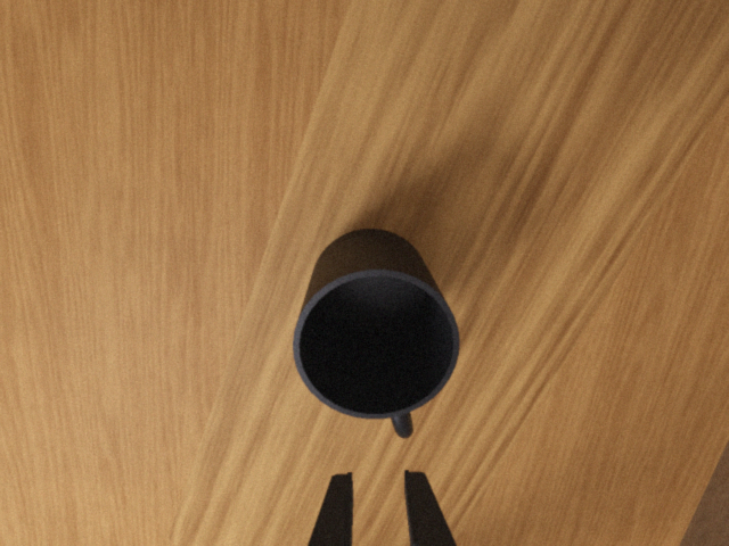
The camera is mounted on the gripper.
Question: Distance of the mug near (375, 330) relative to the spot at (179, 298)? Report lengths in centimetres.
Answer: 13.2 centimetres.

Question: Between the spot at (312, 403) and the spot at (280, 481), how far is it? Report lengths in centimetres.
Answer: 7.6 centimetres.

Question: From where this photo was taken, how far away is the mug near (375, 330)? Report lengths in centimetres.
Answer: 28.6 centimetres.

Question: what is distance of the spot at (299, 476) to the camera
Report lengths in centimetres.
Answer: 32.7 centimetres.

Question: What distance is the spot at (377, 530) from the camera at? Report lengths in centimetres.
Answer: 34.6 centimetres.

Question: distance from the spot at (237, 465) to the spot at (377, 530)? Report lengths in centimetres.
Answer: 12.8 centimetres.

